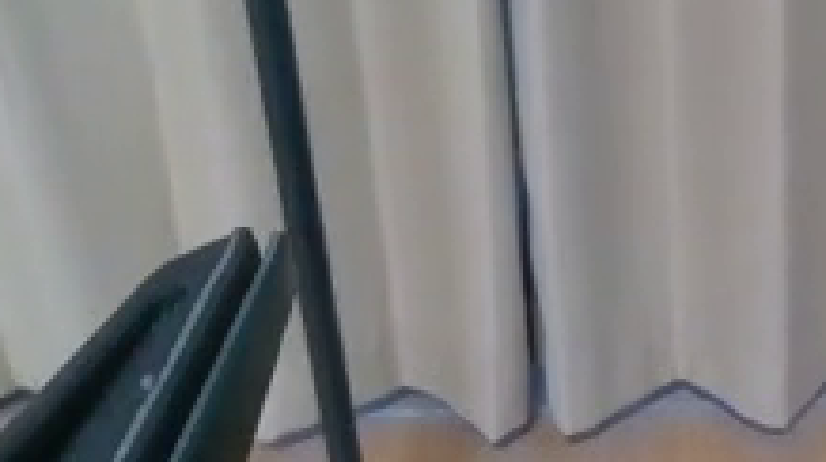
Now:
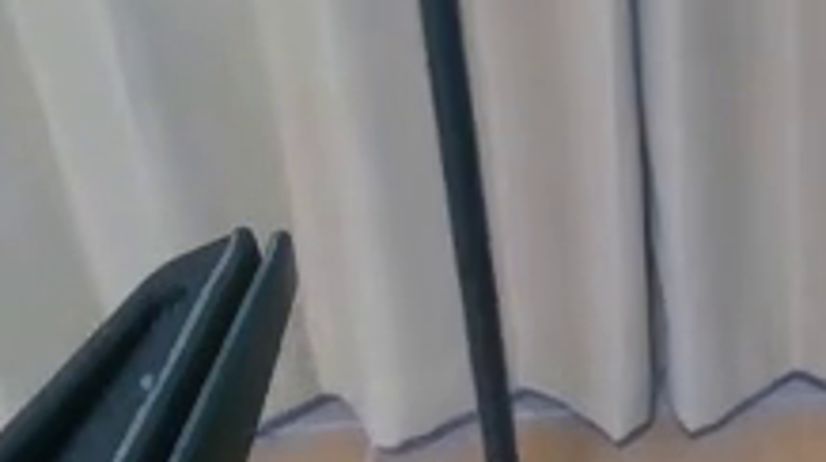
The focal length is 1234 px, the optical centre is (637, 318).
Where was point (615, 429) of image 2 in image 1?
[492, 431]
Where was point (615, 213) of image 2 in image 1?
[491, 216]
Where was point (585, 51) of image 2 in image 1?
[459, 53]
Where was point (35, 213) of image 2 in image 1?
out of view
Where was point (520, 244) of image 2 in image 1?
[403, 243]
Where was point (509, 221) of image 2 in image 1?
[392, 220]
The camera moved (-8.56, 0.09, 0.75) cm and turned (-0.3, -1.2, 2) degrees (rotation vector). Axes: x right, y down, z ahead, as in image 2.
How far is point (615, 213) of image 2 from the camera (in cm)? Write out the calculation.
In image 1: (491, 216)
Lens distortion: small
Without the rotation = (491, 216) rotated by (0.3, 1.2, -2) degrees = (514, 214)
Disparity in x = 514 − 615 = -101 px
Pixels from centre = 514 − 637 = -123 px
Depth = (focal length × move right − pixels from centre × move ahead) / disparity = (1234 × (-8.56) − (-123) × 0.75) / (-101) = (-10563.04 − (-92.25)) / (-101) = -10470.79 / (-101) = 103.7 cm
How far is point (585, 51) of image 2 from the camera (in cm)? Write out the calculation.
In image 1: (459, 53)
Lens distortion: small
Without the rotation = (459, 53) rotated by (0.3, 1.2, -2) degrees = (476, 53)
Disparity in x = 476 − 585 = -109 px
Pixels from centre = 476 − 637 = -161 px
Depth = (focal length × move right − pixels from centre × move ahead) / disparity = (1234 × (-8.56) − (-161) × 0.75) / (-109) = (-10563.04 − (-120.75)) / (-109) = -10442.29 / (-109) = 95.8 cm
